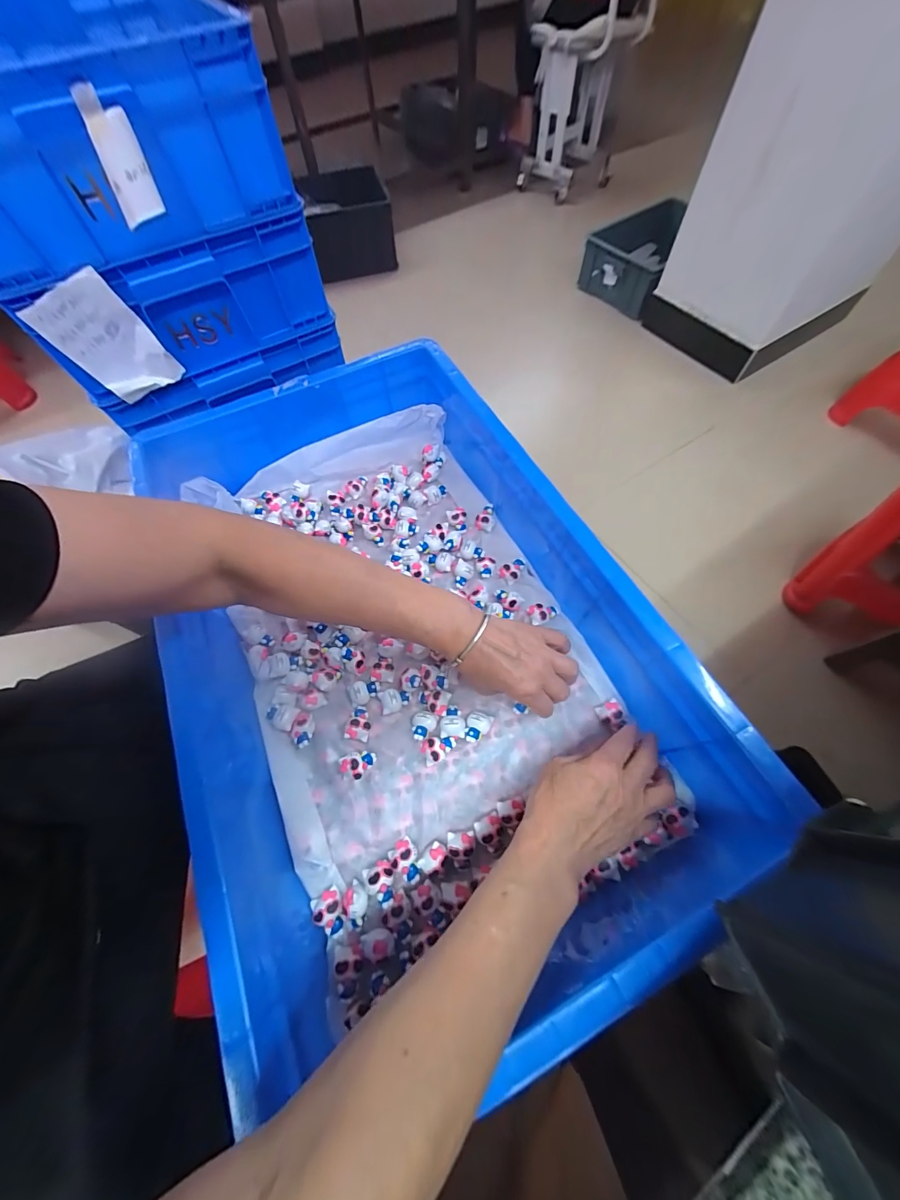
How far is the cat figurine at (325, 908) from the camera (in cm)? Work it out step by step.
Opposite edges: (324, 889), (329, 936)
Actual span ≈ 4.1 cm
Span in the image = √((329 - 324)² + (936 - 889)²) = 47 px
Focal length ≈ 380 px
Depth = focal length · actual span / span in the image = 380 · 4.1 / 47 = 33.1 cm
